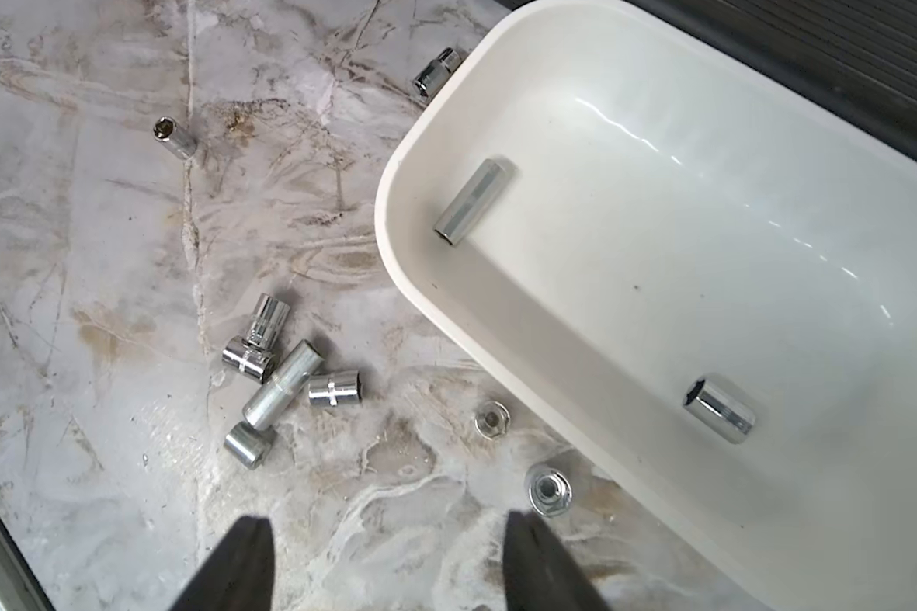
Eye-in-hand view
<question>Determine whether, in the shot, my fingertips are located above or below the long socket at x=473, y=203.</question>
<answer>The fingertips appear below the long socket at x=473, y=203 in the shot.</answer>
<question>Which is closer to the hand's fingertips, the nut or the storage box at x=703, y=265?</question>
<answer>Closer one's the nut.</answer>
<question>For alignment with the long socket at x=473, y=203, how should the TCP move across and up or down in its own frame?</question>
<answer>Aligning the claw with the long socket at x=473, y=203 in the gripper's frame takes 0.044 meters to the right and 0.023 meters down.</answer>
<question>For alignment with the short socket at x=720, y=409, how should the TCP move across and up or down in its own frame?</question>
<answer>Go 0.148 meters to the right and 0.080 meters down.</answer>
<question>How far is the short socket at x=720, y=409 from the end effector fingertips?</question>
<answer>About 0.206 meters.</answer>
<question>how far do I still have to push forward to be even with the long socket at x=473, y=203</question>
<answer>About 0.206 meters.</answer>
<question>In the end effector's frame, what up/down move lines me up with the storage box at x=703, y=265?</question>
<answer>For the arm to point straight at the storage box at x=703, y=265, its up/down shift in the gripper's own frame is 0.041 meters down.</answer>
